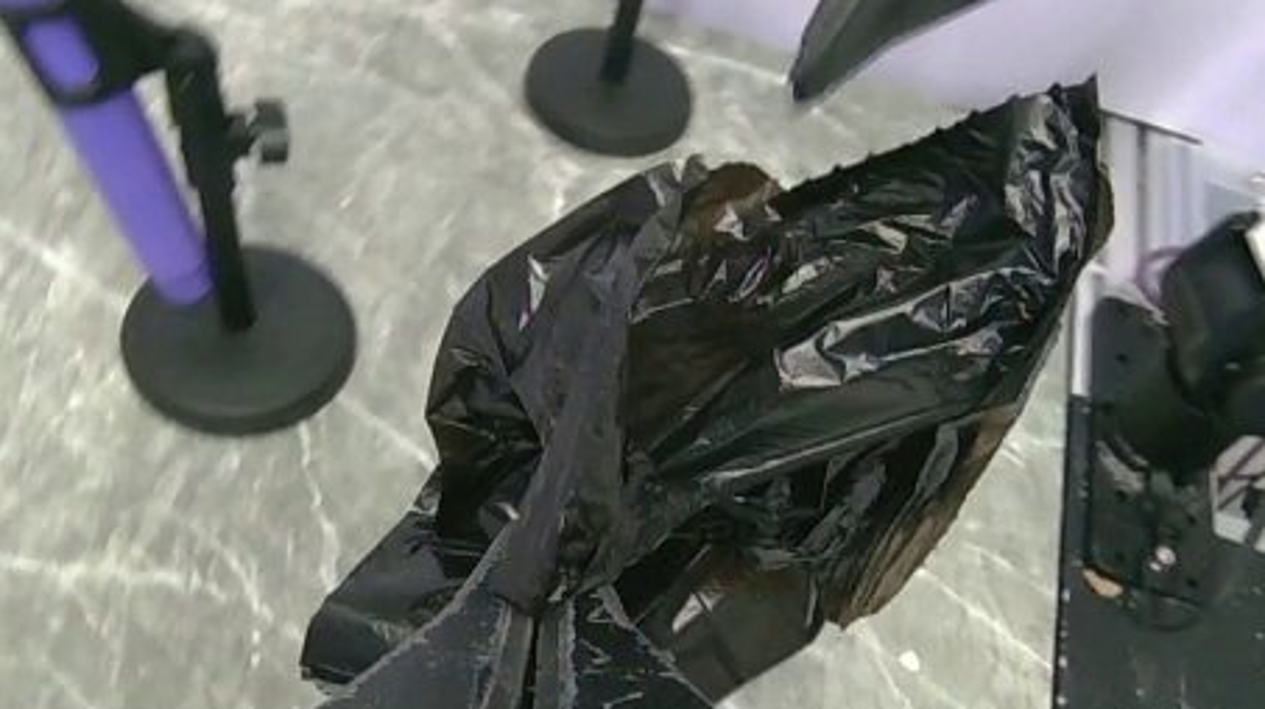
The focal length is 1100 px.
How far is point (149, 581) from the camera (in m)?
0.487
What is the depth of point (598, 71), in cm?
70.6
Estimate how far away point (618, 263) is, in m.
0.145
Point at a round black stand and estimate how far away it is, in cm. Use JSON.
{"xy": [219, 381], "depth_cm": 53.2}
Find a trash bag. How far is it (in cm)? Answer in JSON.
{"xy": [763, 381], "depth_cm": 14.9}
